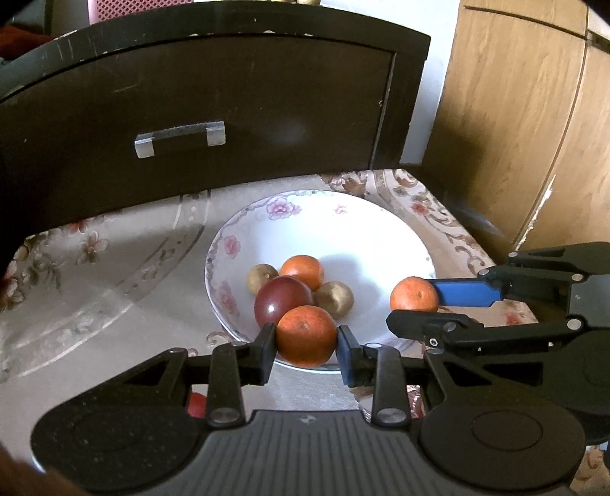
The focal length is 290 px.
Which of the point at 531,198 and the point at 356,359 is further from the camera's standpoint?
the point at 531,198

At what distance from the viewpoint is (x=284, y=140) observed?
26.8cm

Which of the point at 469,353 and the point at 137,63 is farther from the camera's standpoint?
the point at 137,63

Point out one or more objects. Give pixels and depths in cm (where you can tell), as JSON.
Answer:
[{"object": "red tomato", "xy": [196, 405]}, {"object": "dark red fruit", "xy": [280, 298], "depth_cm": 16.6}, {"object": "white floral bowl", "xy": [374, 237], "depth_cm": 24.6}, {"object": "wooden cabinet", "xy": [534, 115]}, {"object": "floral tablecloth", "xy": [114, 267], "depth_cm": 21.5}]

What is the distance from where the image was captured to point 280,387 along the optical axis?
17.0 centimetres

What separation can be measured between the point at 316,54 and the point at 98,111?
0.21 metres

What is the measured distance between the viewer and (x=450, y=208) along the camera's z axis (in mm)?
749

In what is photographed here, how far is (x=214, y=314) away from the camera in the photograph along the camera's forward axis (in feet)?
0.66

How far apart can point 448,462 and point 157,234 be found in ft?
0.90

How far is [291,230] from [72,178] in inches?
9.18

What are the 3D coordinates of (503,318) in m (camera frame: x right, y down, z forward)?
(0.179, 0.049, 0.210)

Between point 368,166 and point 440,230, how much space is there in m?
0.12

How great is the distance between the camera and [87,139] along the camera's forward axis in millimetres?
186

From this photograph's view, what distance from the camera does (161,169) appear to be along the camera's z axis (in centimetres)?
24.1

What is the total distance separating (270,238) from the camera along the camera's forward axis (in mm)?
244

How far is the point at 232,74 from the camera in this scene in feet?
0.67

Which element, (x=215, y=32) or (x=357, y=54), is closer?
(x=215, y=32)

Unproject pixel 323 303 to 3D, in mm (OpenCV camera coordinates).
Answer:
(11, 27, 189)
